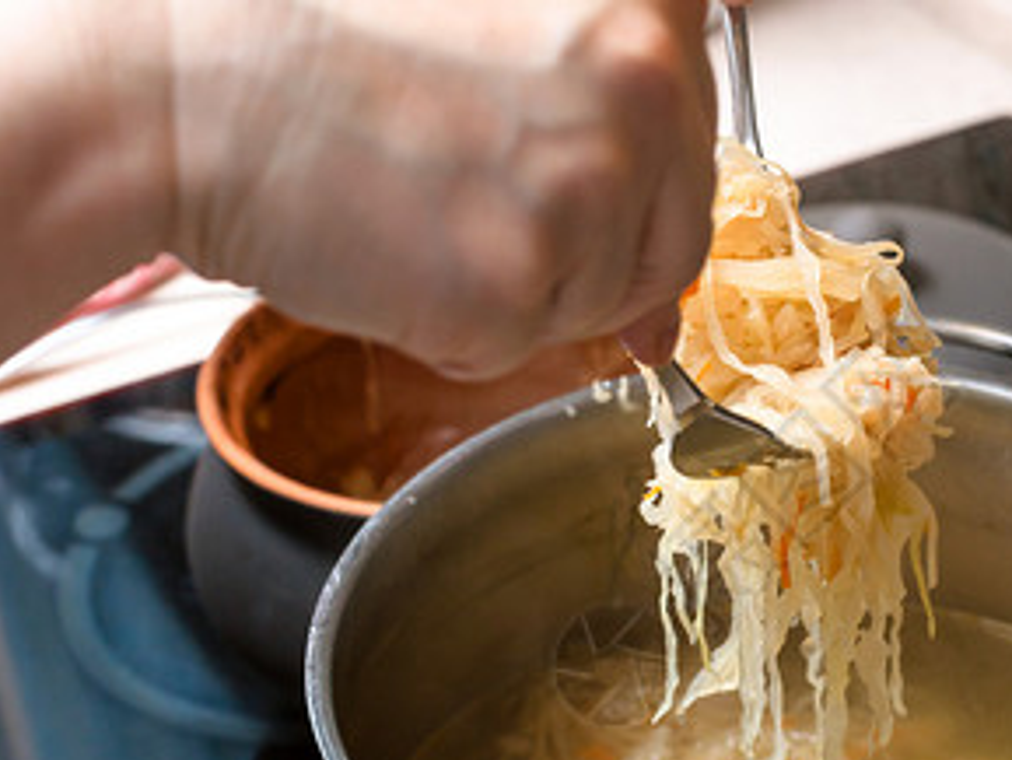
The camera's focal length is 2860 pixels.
The straight-line distance between the shredded cabbage at (796, 513) and the brown glazed bowl at (323, 460) is 0.207 meters.
The shredded cabbage at (796, 513) has a depth from the camera of 0.642 meters.
From where the picture was taken, the brown glazed bowl at (323, 460) is about 0.802 meters away.
Point (831, 281) appears at a camera distance of 0.639 meters.
Ranking point (530, 281) and point (400, 712) by depth, the farther comes out as point (400, 712).
The camera's distance to point (246, 134) comes out to 0.507 meters.
The distance from point (530, 281) to point (246, 134) is 0.056 meters.
The vector from point (831, 281) to point (400, 712) has a length of 0.152 meters.
